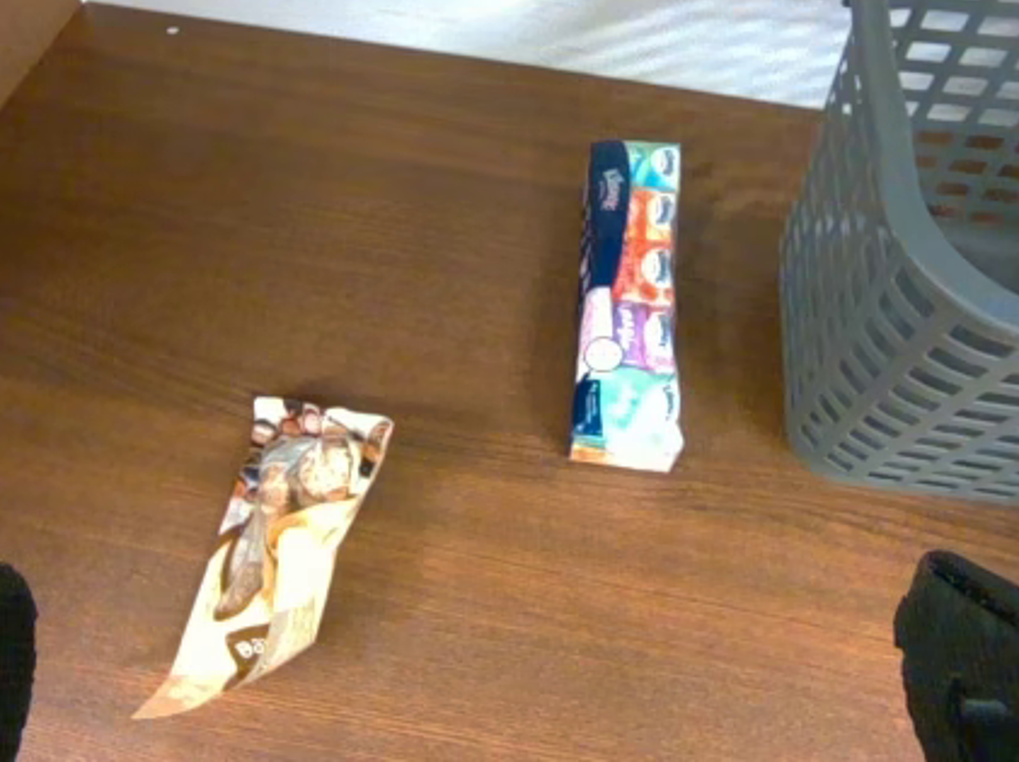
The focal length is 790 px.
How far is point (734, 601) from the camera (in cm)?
51.3
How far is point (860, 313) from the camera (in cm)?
38.9
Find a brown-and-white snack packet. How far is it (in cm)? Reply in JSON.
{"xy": [320, 446], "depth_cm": 50.7}
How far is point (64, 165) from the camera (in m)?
0.693
